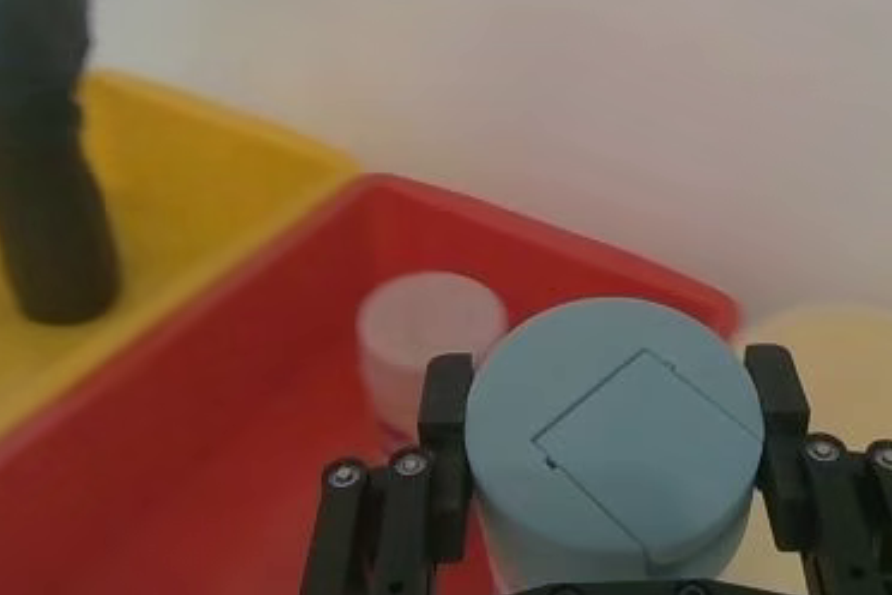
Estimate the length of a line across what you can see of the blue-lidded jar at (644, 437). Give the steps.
Physical size ≈ 4.6 cm
Endpoints: (467, 451), (763, 429)
Size in the image = sqrt((763 - 467)^2 + (451 - 429)^2) = 297 px
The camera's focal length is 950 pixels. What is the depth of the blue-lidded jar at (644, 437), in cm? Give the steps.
Distance from the camera = focal length * physical size / size in the image = 950 * 4.6 / 297 = 14.7 cm
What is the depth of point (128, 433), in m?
0.297
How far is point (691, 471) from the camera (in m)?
0.144
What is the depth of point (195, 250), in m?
0.455
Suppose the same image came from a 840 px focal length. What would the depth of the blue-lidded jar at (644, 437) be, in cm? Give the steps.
Distance from the camera = focal length * physical size / size in the image = 840 * 4.6 / 297 = 13.0 cm
